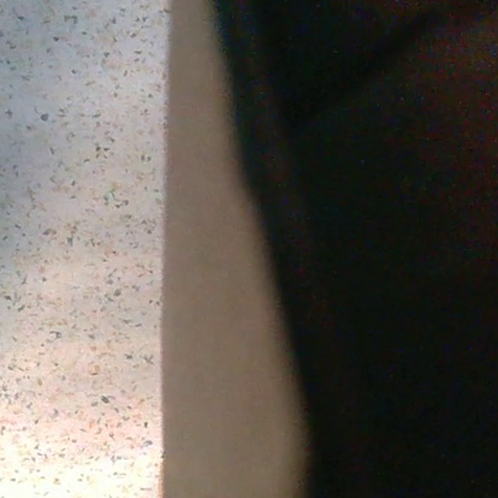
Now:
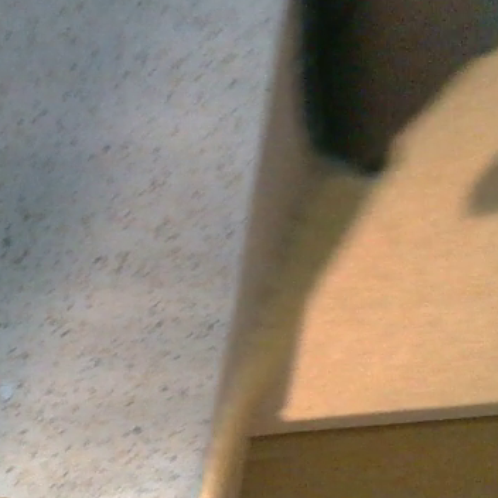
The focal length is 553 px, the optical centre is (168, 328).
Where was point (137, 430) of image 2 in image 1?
[105, 400]
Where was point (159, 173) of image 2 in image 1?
[102, 138]
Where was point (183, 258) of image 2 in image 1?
[136, 223]
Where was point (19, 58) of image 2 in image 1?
out of view
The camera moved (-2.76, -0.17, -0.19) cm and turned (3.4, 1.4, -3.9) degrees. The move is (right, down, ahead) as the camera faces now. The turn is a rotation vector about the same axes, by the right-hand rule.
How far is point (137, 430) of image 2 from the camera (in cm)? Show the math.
Match in image 1: (105, 400)
Lens distortion: small
With the camera's turn undone = (105, 400) rotated by (-3.4, -1.4, 3.9) degrees = (85, 429)
Disparity in x = 85 - 137 = -52 px
Pixels from centre = 85 - 168 = -83 px
Depth = (focal length · move right - pixels from centre · move ahead) / disparity = (553 · (-2.76) - (-83) · (-0.19)) / (-52) = (-1526.28 - 15.77) / (-52) = -1542.05 / (-52) = 29.7 cm
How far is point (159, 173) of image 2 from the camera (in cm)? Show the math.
Match in image 1: (102, 138)
Lens distortion: small
With the camera's turn undone = (102, 138) rotated by (-3.4, -1.4, 3.9) degrees = (101, 169)
Disparity in x = 101 - 159 = -58 px
Pixels from centre = 101 - 168 = -67 px
Depth = (focal length · move right - pixels from centre · move ahead) / disparity = (553 · (-2.76) - (-67) · (-0.19)) / (-58) = (-1526.28 - 12.73) / (-58) = -1539.01 / (-58) = 26.5 cm
